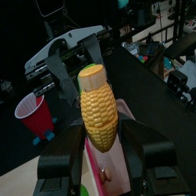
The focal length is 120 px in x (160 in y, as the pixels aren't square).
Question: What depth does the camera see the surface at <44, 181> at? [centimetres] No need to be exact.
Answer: The surface at <44, 181> sits about 7 centimetres away.

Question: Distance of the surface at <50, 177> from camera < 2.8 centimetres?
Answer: No

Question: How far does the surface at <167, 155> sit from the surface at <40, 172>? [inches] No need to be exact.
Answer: Roughly 3 inches.

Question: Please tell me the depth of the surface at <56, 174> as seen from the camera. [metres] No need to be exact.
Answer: That's 0.07 metres.

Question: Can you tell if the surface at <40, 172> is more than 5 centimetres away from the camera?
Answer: Yes

